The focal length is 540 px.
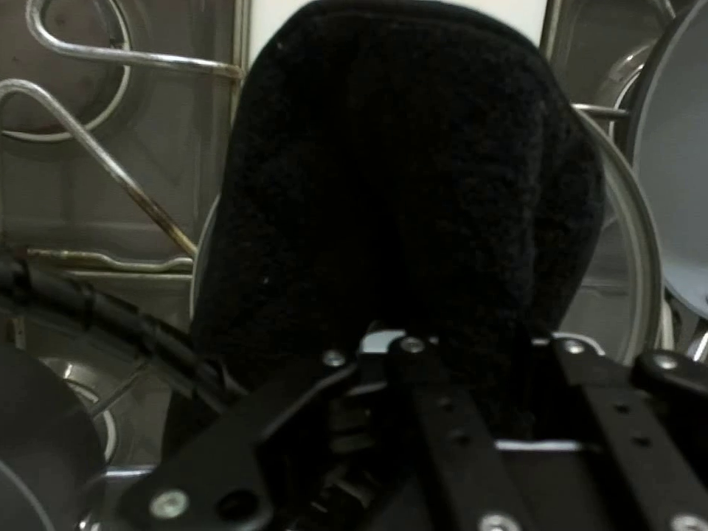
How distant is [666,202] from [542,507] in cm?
31.6

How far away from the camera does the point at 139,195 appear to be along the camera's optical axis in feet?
0.883

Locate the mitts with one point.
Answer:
[387, 184]

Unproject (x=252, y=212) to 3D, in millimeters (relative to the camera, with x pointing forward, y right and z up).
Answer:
(147, -27, 14)

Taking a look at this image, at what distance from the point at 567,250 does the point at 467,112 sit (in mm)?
52

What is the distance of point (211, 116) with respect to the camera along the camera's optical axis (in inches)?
12.19

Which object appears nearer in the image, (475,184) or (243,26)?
(475,184)

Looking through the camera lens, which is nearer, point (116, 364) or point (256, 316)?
point (256, 316)

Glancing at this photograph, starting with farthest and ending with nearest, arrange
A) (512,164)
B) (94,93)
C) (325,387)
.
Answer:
1. (94,93)
2. (512,164)
3. (325,387)

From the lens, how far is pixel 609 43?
1.130 feet

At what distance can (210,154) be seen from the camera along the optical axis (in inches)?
12.42

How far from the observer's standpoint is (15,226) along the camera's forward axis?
0.313 metres

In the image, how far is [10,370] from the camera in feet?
0.810

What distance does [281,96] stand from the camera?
140 millimetres

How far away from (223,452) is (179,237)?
0.203m

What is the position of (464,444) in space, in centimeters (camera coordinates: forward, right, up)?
(8.5, 1.7, -2.8)

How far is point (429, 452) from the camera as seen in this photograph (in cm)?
8.3

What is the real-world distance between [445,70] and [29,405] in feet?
0.730
